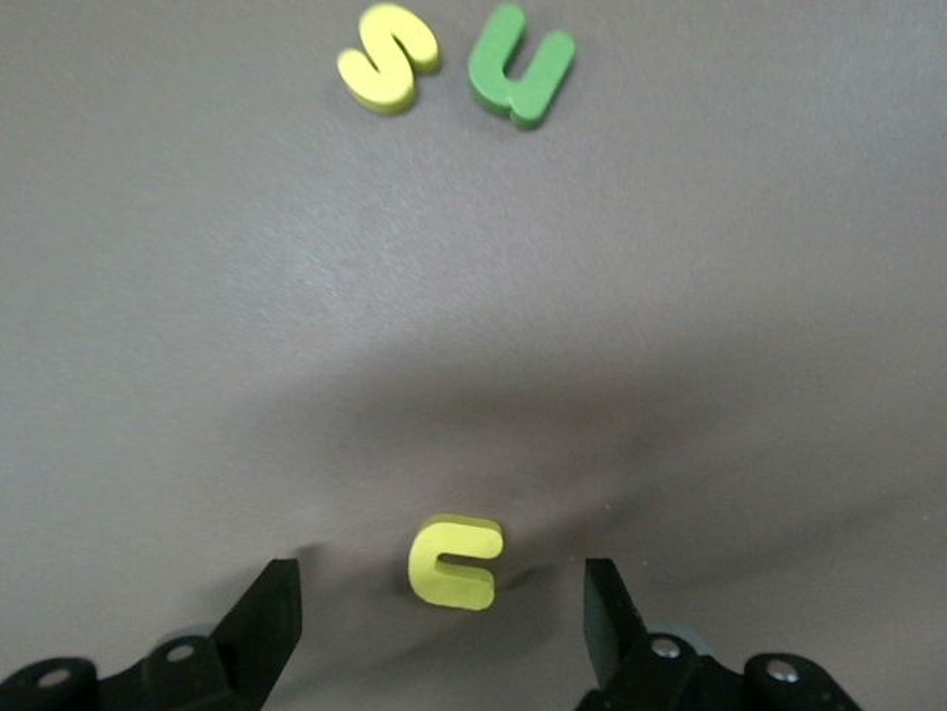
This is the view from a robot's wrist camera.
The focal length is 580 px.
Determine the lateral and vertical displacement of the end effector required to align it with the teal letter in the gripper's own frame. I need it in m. 0.022 m to the right / 0.131 m up
